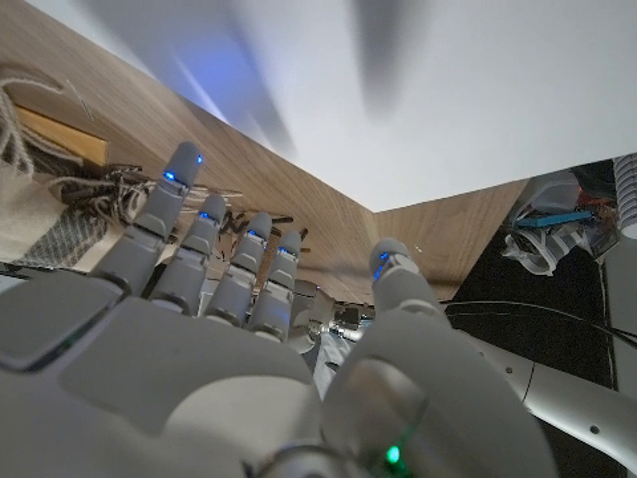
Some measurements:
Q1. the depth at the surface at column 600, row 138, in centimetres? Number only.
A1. 17.8

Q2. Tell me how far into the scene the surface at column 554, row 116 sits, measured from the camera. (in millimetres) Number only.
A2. 165

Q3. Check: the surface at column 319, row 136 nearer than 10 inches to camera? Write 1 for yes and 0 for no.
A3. 1

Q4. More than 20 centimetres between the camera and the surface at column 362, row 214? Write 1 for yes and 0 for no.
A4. 1

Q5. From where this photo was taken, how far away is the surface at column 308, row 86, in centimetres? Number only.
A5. 15.4

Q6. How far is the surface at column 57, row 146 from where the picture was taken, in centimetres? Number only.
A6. 22.2

